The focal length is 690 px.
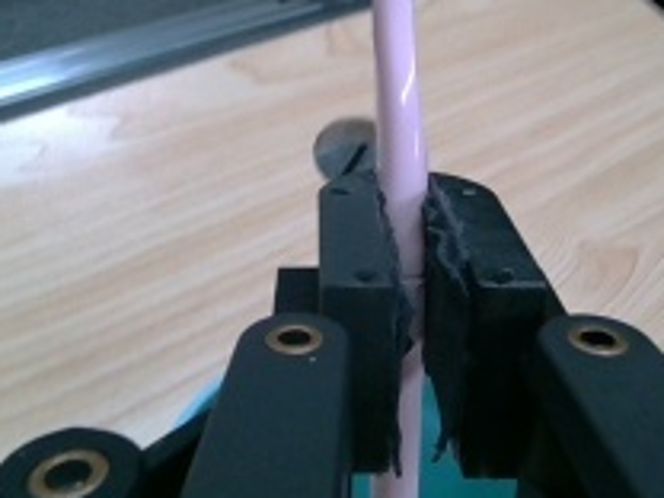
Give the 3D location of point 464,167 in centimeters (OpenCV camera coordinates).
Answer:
(6.4, -3.9, 33.2)

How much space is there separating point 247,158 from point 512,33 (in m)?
0.19

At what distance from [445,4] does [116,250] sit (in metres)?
0.25

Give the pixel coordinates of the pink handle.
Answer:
[394,46]

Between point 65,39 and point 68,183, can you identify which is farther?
point 65,39

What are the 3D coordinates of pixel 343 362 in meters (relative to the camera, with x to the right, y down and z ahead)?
(0.001, 0.011, 0.070)

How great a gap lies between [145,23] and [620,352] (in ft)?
4.36

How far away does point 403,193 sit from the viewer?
98 millimetres

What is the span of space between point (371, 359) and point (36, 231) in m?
0.22

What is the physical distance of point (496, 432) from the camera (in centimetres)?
8.3

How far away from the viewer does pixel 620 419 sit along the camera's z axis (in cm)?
6.2

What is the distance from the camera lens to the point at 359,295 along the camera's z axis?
7.7cm

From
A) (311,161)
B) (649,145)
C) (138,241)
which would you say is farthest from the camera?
(649,145)

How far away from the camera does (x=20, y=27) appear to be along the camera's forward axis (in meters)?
1.20

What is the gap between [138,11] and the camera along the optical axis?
1285 millimetres

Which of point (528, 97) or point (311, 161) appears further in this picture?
point (528, 97)

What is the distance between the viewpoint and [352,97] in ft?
1.13

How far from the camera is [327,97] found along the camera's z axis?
340 millimetres
